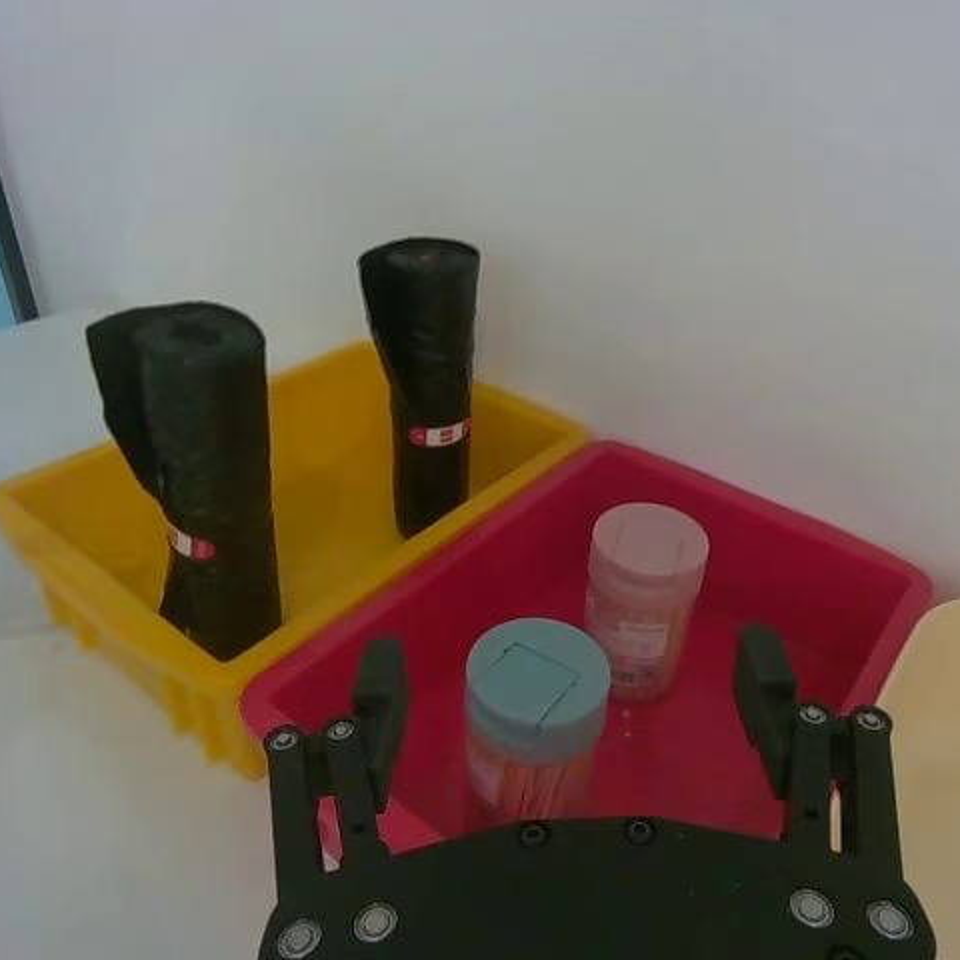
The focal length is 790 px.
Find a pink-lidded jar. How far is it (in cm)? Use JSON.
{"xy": [649, 551], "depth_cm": 31.9}
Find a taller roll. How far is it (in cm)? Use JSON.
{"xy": [419, 279], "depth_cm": 34.2}
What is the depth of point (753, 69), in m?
0.301
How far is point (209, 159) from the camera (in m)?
0.525
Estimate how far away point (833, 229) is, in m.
0.307
